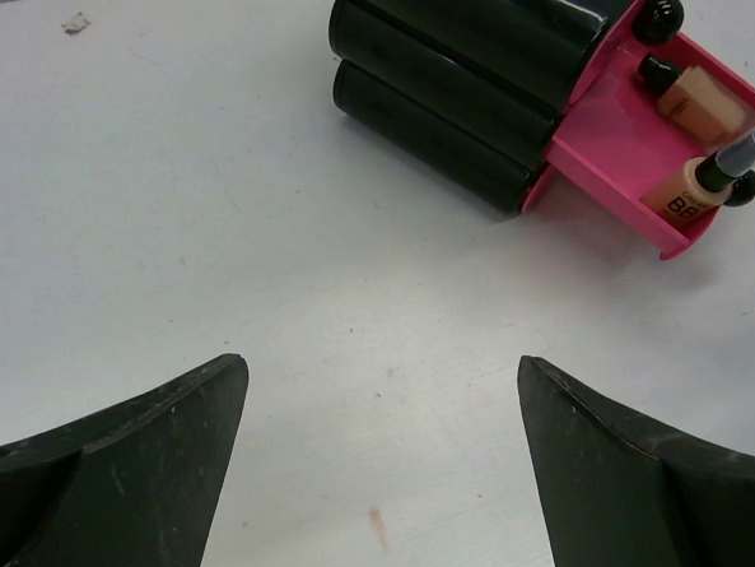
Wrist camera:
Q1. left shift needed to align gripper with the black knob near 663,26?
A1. No.

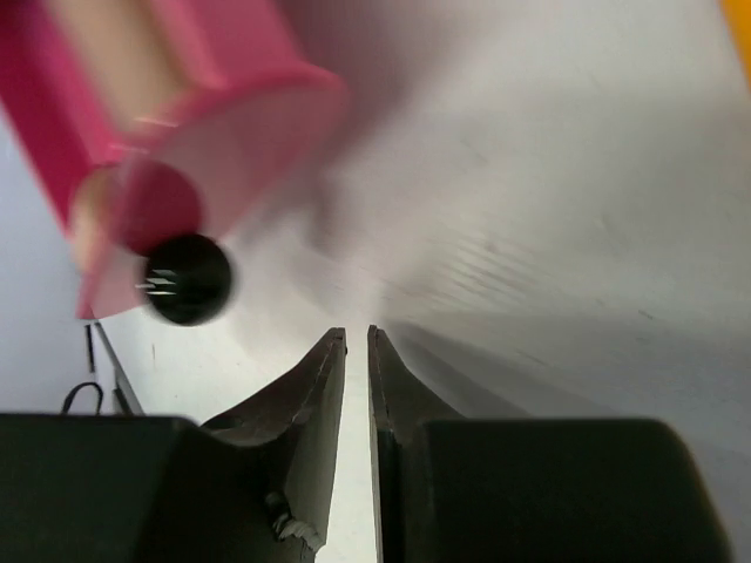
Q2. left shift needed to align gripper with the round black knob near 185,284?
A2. Yes.

